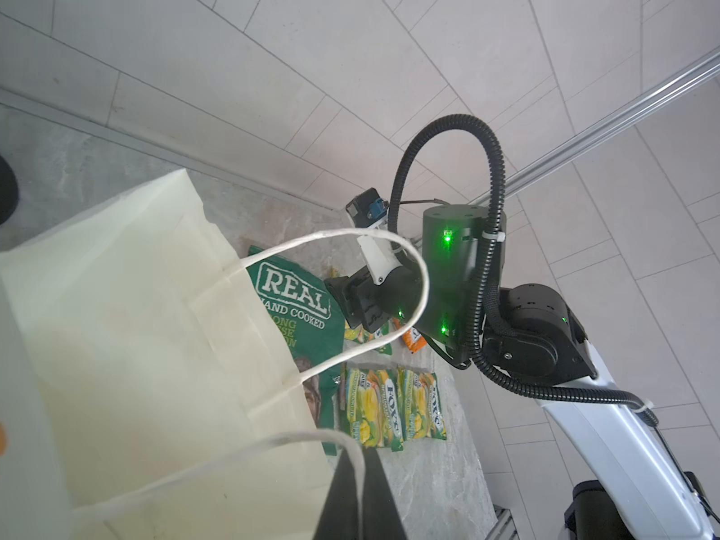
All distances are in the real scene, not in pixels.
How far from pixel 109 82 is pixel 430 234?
41.7 cm

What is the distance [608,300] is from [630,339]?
82 mm

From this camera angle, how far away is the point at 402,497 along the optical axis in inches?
20.06

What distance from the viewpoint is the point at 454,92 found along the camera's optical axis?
0.508 metres

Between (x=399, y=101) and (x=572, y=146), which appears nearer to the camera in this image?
(x=399, y=101)

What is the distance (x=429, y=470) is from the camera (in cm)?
58.5

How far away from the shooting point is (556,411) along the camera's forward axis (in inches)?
10.52

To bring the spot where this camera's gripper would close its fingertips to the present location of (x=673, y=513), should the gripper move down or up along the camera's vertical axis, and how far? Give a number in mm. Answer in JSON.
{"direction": "down", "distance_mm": 140}

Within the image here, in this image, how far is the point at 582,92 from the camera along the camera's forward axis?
579mm

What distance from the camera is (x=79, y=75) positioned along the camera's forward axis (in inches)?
13.97

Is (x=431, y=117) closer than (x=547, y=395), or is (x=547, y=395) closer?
(x=547, y=395)

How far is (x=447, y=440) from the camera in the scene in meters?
0.671

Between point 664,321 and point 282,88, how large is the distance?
79.7 centimetres

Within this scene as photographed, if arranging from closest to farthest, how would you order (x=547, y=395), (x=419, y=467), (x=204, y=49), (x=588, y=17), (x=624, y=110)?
(x=547, y=395) < (x=204, y=49) < (x=588, y=17) < (x=419, y=467) < (x=624, y=110)

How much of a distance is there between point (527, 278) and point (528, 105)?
37.1 centimetres

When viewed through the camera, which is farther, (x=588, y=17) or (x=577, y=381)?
(x=588, y=17)

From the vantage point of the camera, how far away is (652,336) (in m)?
0.602

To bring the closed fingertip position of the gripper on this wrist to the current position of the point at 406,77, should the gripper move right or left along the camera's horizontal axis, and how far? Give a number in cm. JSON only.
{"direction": "right", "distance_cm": 7.0}

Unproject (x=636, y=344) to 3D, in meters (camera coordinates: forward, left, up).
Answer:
(0.615, -0.566, -0.143)

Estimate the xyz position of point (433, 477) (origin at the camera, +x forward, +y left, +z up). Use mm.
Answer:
(588, -147, -389)

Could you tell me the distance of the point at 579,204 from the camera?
70.1cm

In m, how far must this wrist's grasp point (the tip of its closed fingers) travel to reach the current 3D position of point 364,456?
0.010

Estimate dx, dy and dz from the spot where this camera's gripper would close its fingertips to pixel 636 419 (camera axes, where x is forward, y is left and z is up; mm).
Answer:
(164, -240, -67)

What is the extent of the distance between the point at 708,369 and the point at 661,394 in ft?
0.275

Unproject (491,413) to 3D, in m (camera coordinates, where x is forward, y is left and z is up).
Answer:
(0.775, -0.341, -0.351)

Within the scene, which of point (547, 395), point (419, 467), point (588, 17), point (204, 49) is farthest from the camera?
point (419, 467)

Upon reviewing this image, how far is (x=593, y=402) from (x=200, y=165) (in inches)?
22.19
